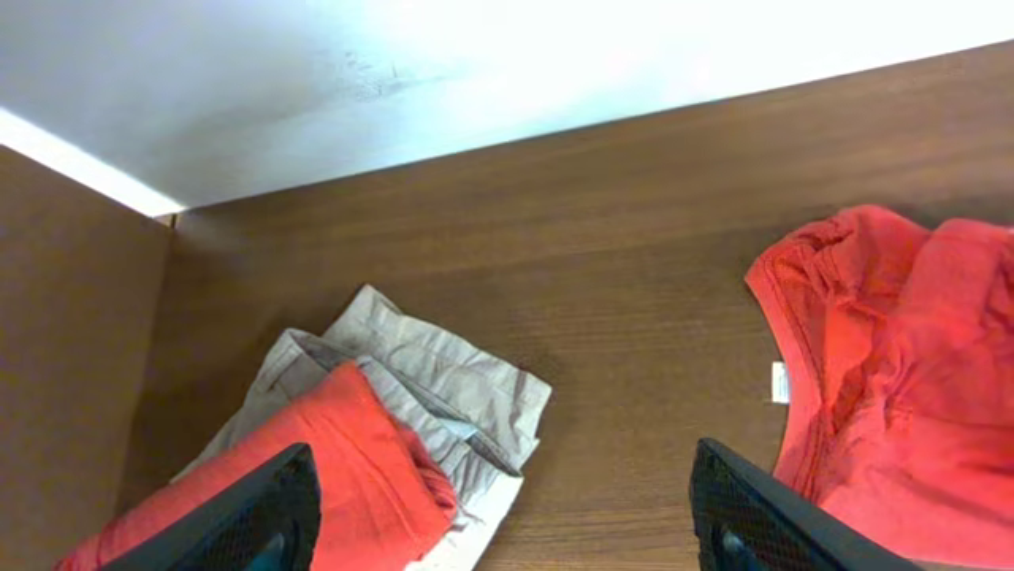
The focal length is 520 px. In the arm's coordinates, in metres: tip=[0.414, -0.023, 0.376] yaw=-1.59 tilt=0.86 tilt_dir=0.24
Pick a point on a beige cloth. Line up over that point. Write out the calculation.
Beige cloth: pixel (466, 398)
Spot straight below the gripper: (634, 480)
Offset right in the image ≈ -0.147 m
Offset up in the image ≈ 0.071 m
Image right, in the arm's axes = (cos(yaw), sin(yaw)) = (cos(-1.59), sin(-1.59)) = (-0.019, -1.000)
Image up, in the arm's axes = (-sin(yaw), cos(yaw)) = (1.000, -0.019)
Move = offset right · image right + offset up · image up = -0.147 · (-0.019, -1.000) + 0.071 · (1.000, -0.019) = (0.074, 0.146) m
Target = tip + move = (0.414, -0.023) + (0.074, 0.146) = (0.488, 0.123) m
Length of the move = √(0.074² + 0.146²) = 0.164 m
Lined up to begin with (within 0.02 m)? 0.164 ≥ 0.02, so no
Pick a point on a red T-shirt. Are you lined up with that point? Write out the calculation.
Red T-shirt: pixel (884, 294)
Spot straight below the gripper: (634, 480)
Offset right in the image ≈ 0.204 m
Offset up in the image ≈ 0.136 m
Image right, in the arm's axes = (cos(yaw), sin(yaw)) = (cos(-1.59), sin(-1.59)) = (-0.019, -1.000)
Image up, in the arm's axes = (-sin(yaw), cos(yaw)) = (1.000, -0.019)
Move = offset right · image right + offset up · image up = 0.204 · (-0.019, -1.000) + 0.136 · (1.000, -0.019) = (0.132, -0.207) m
Target = tip + move = (0.414, -0.023) + (0.132, -0.207) = (0.546, -0.230) m
Length of the move = √(0.132² + (-0.207)²) = 0.246 m
Lined up (within 0.02 m)? 0.246 ≥ 0.02, so no
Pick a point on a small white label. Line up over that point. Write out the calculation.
Small white label: pixel (780, 373)
Spot straight below the gripper: (634, 480)
Offset right in the image ≈ 0.127 m
Offset up in the image ≈ 0.084 m
Image right, in the arm's axes = (cos(yaw), sin(yaw)) = (cos(-1.59), sin(-1.59)) = (-0.019, -1.000)
Image up, in the arm's axes = (-sin(yaw), cos(yaw)) = (1.000, -0.019)
Move = offset right · image right + offset up · image up = 0.127 · (-0.019, -1.000) + 0.084 · (1.000, -0.019) = (0.082, -0.129) m
Target = tip + move = (0.414, -0.023) + (0.082, -0.129) = (0.496, -0.152) m
Length of the move = √(0.082² + (-0.129)²) = 0.153 m
Lined up to begin with (within 0.02 m)? 0.153 ≥ 0.02, so no
